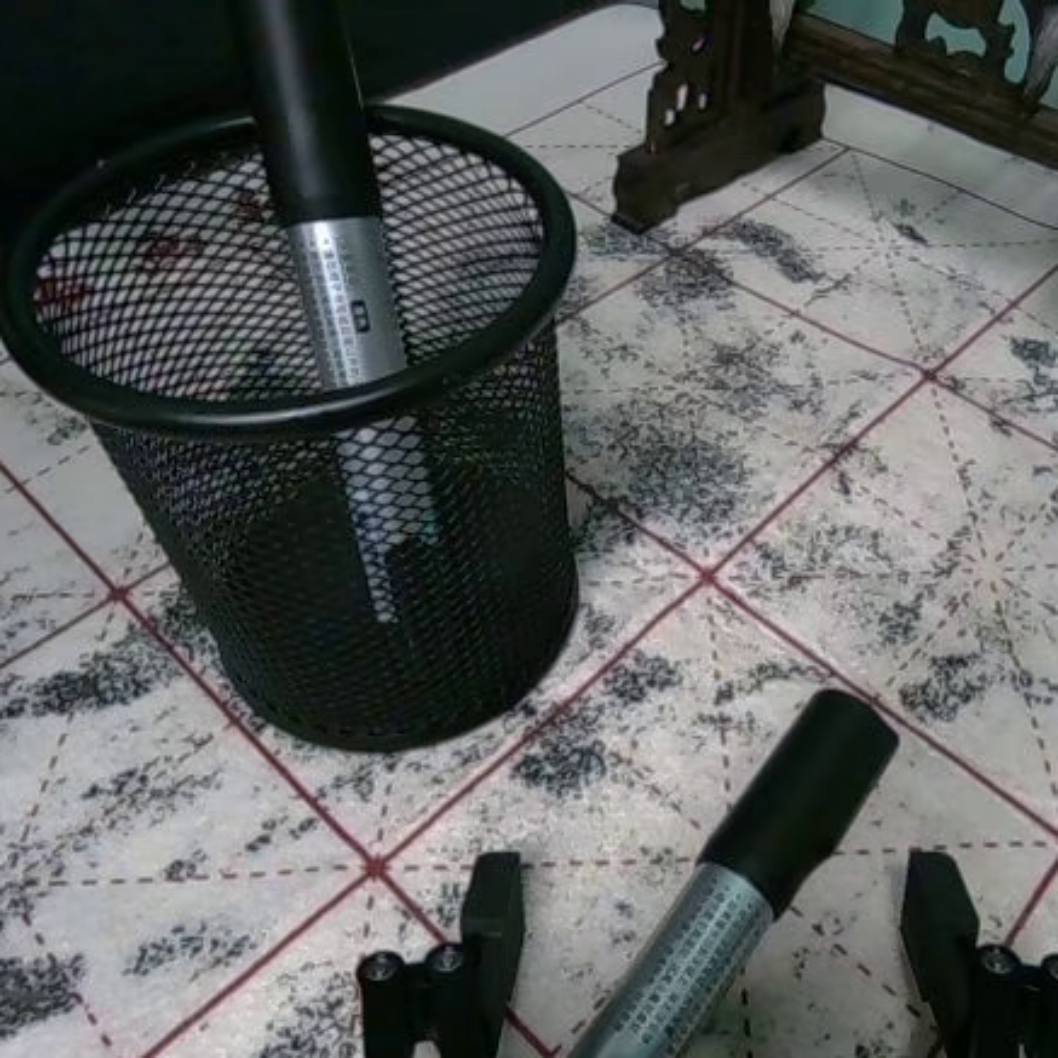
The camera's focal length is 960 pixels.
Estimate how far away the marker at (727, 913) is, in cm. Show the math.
True size ~ 1.6 cm
Edges: (685, 884), (758, 936)
Size in the image = sqrt((758 - 685)**2 + (936 - 884)**2) = 90 px
Depth = focal length * true size / size in the image = 960 * 1.6 / 90 = 17.1 cm
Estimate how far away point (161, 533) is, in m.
0.16
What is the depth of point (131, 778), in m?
0.20
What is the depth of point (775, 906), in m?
0.17
